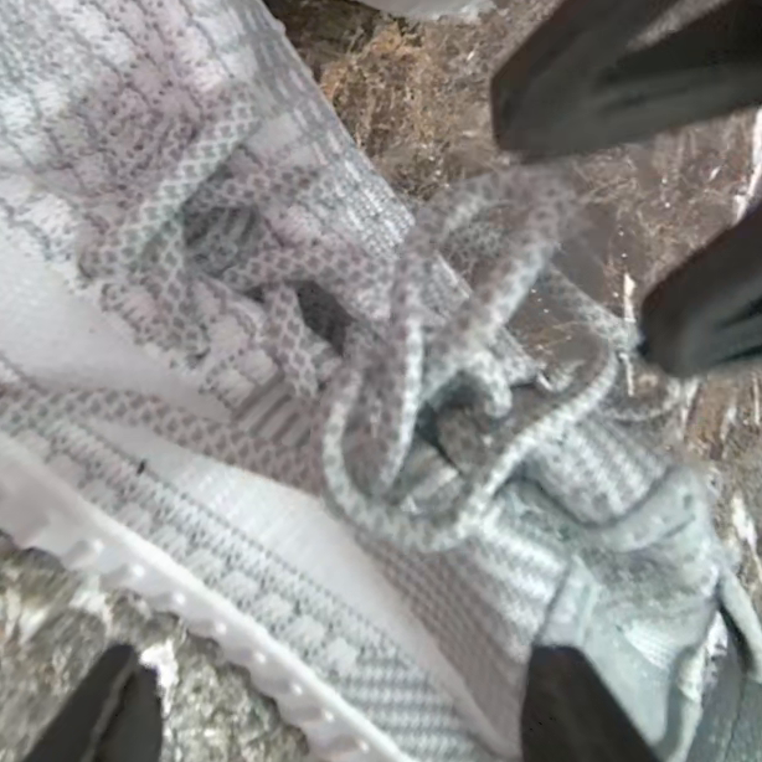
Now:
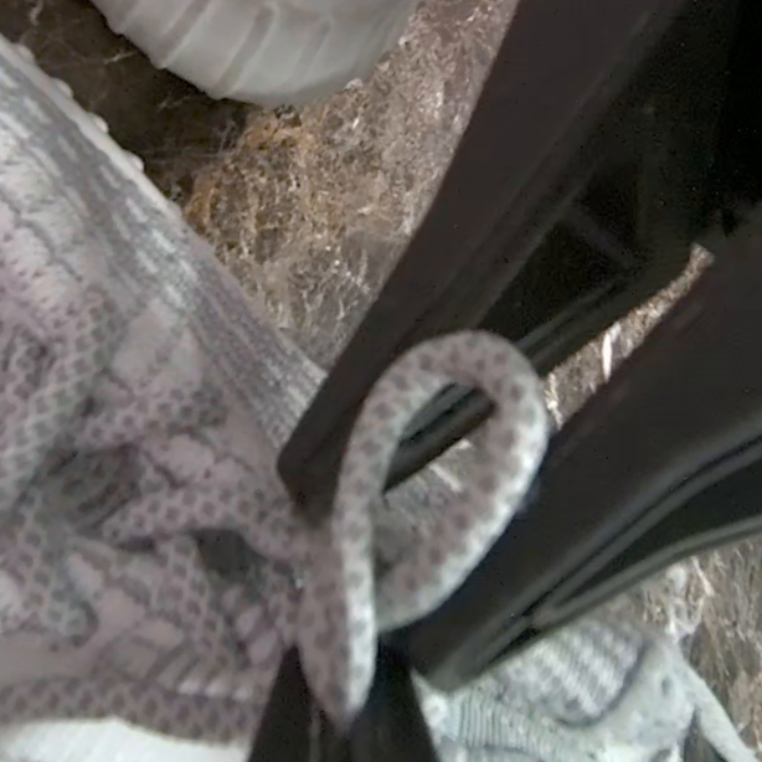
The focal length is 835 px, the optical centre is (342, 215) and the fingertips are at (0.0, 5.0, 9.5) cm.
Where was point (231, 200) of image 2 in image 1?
[352, 96]
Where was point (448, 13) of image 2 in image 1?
out of view
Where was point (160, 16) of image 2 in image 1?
out of view
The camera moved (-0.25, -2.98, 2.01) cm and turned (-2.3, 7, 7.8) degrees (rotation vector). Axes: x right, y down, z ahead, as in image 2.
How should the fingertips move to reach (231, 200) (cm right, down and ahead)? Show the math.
Same point in image 1: (352, 96)
Lens distortion: small
With the camera's turn undone = (352, 96) rotated by (2.3, -7, -7.8) degrees = (231, 67)
Disparity in y = 67 - 200 = -133 px
Pixels from centre = 67 - 215 = -148 px
Depth = (focal length · move down - pixels from centre · move ahead) / disparity = (835 · (-2.98) - (-148) · 2.01) / (-133) = (-2488.3 - (-297.48)) / (-133) = -2190.82 / (-133) = 16.5 cm
Right of the camera = (x - centre x) · depth / focal length = (231 - 342) · 16.5 / 835 = -2.2 cm
Down from the camera = (y - centre y) · depth / focal length = (200 - 215) · 16.5 / 835 = -0.3 cm
Offset = (right, down, depth) - fingertips = (-2.2, -0.3, 16.5) - (0.0, 5.0, 9.5) = (-2.2, -5.3, 7.0) cm
Is that point where the fingertips would close? no
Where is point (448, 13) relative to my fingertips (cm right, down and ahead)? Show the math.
Same point in image 1: out of view, so can't triangulate
Estimated depth ≈ 22.3 cm
Right of the camera ≈ 2.8 cm
Down from the camera ≈ -5.1 cm
Offset = (right, down, depth) - fingertips = (2.8, -5.1, 22.3) - (0.0, 5.0, 9.5) = (2.8, -10.1, 12.8) cm
Is that point where the fingertips would close? no
